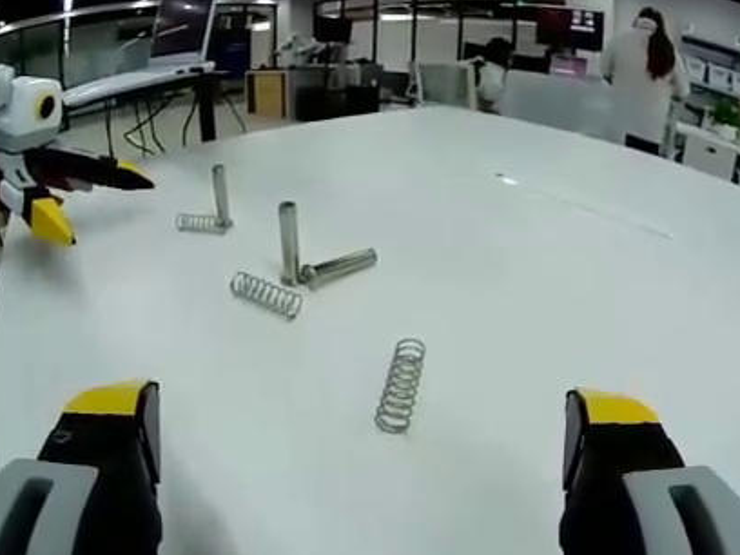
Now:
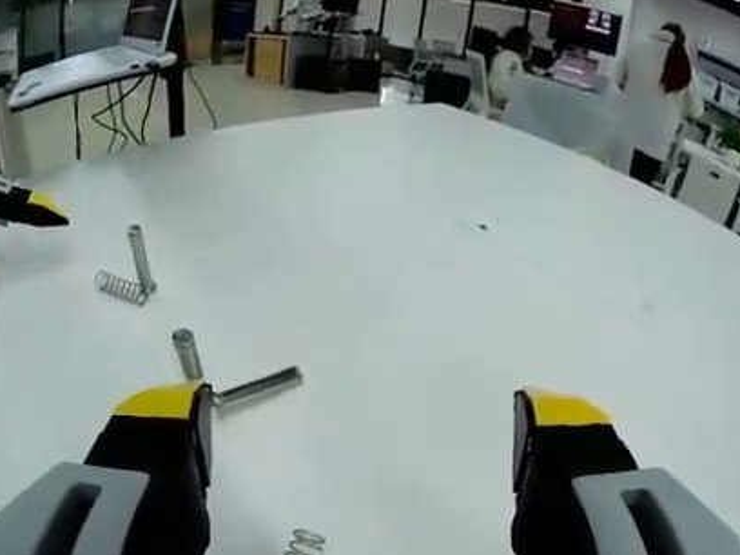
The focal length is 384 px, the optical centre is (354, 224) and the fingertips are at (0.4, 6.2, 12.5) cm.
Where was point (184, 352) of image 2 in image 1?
[288, 219]
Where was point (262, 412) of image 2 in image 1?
[348, 282]
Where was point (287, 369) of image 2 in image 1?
[366, 250]
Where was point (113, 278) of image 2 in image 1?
[193, 217]
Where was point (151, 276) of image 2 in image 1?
[228, 212]
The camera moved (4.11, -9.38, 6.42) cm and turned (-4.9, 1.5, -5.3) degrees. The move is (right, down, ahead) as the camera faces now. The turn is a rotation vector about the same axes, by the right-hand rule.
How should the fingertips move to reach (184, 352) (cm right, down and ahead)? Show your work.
Same point in image 1: (288, 219)
Lens distortion: too large to triangulate
Estimated depth ≈ 17.6 cm
Right of the camera ≈ -8.8 cm
Down from the camera ≈ 6.6 cm
Offset = (right, down, depth) − fingertips = (-8.8, 6.6, 17.6) − (0.4, 6.2, 12.5) = (-9.2, 0.4, 5.1) cm
Is that point where the fingertips would close? no
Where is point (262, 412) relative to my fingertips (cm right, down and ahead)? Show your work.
Same point in image 1: (348, 282)
Lens distortion: too large to triangulate
Estimated depth ≈ 20.5 cm
Right of the camera ≈ -5.5 cm
Down from the camera ≈ 11.2 cm
Offset = (right, down, depth) − fingertips = (-5.5, 11.2, 20.5) − (0.4, 6.2, 12.5) = (-5.9, 5.0, 8.0) cm
Is that point where the fingertips would close? no
